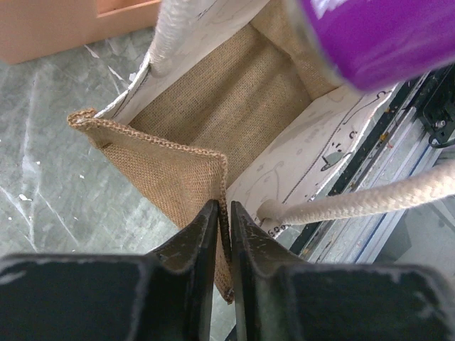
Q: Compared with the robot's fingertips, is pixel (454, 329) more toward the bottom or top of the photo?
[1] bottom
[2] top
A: [1]
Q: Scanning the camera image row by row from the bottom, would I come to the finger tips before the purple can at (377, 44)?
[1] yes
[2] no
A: [1]
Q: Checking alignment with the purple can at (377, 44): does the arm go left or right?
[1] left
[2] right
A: [2]
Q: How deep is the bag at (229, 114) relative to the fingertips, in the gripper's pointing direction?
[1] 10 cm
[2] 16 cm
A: [2]
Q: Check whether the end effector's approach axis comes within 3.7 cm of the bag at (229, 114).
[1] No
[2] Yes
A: [1]
